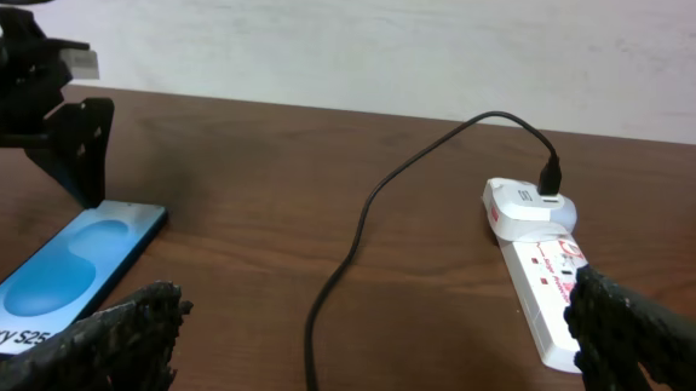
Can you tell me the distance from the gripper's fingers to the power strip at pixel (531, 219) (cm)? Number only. 28.5
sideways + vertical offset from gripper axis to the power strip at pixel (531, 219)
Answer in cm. right: 14.5 and down: 10.8
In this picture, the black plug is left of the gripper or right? right
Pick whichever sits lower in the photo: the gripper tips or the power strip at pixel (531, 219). The gripper tips.
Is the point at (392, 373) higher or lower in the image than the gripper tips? Lower.
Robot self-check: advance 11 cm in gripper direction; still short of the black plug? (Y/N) Y.
